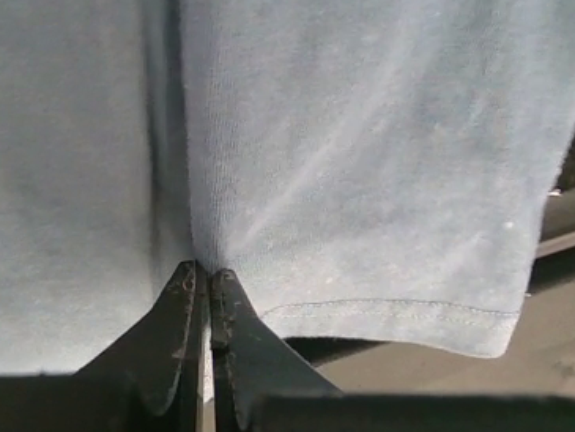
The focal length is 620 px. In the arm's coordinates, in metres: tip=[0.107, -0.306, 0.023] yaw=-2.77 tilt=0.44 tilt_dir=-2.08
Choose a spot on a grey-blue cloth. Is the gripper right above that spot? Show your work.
Grey-blue cloth: at (3, 37)
Going straight down, the gripper lands at: (194, 257)
Gap right in the image ≈ -0.037 m
Gap up in the image ≈ 0.060 m
Image right, in the arm's axes = (cos(yaw), sin(yaw)) = (cos(-2.77), sin(-2.77)) = (-0.932, -0.363)
Image up, in the arm's axes = (-sin(yaw), cos(yaw)) = (0.363, -0.932)
Move = gap right × image right + gap up × image up = -0.037 × (-0.932, -0.363) + 0.060 × (0.363, -0.932) = (0.056, -0.042) m
Goal = tip + move = (0.107, -0.306) + (0.056, -0.042) = (0.163, -0.348) m
Length of the move = √(0.056² + (-0.042)²) = 0.070 m
Lined up (within 0.02 m)? 0.070 ≥ 0.02, so no
